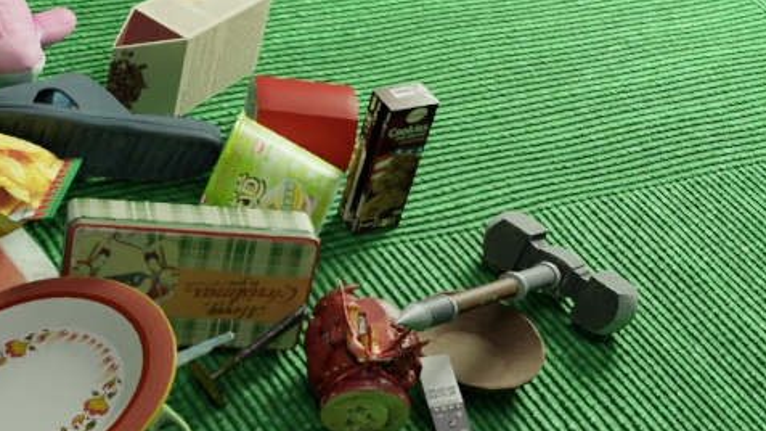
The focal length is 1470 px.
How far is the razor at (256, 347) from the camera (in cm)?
117.6
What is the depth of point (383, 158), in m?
1.315
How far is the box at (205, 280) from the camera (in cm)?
118.7
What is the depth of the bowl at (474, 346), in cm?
124.1
